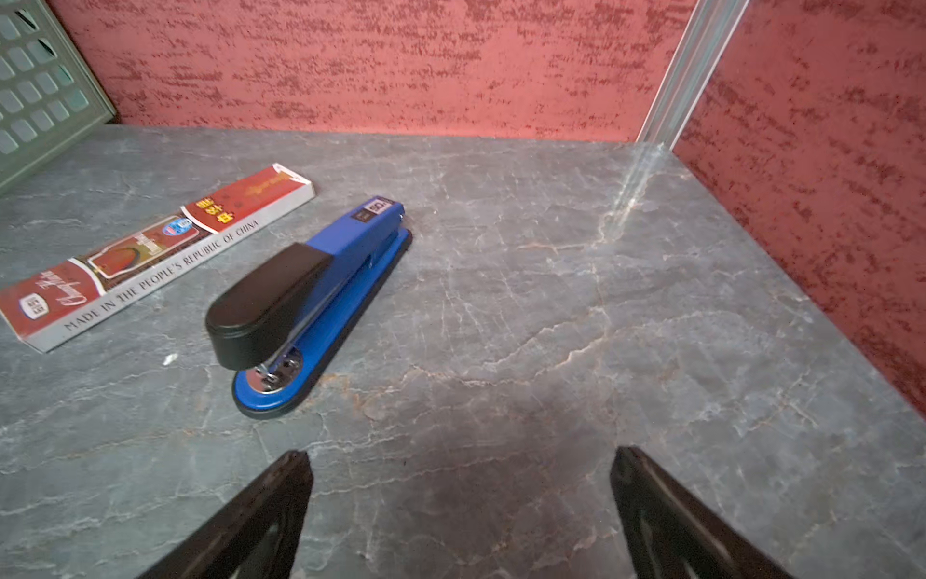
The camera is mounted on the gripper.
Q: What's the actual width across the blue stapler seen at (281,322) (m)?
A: Just about 0.061m.
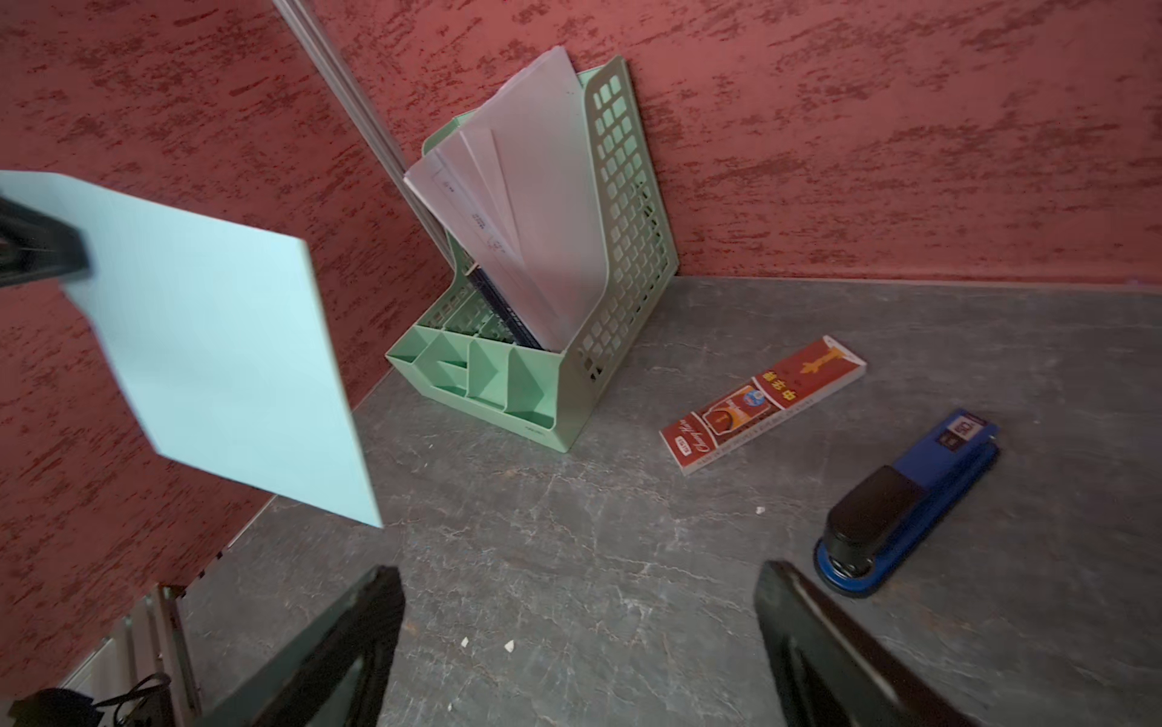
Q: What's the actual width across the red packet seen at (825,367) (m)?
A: Just about 0.047m.
